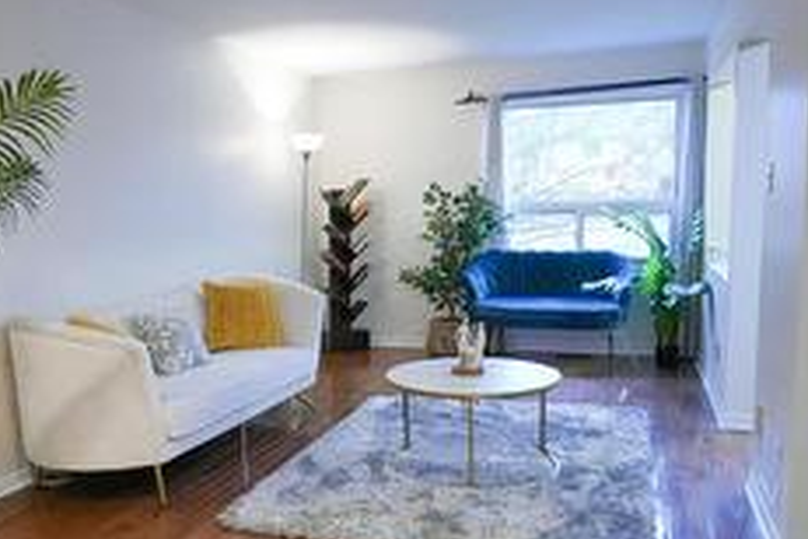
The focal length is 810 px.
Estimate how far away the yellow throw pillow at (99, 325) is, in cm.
349.5
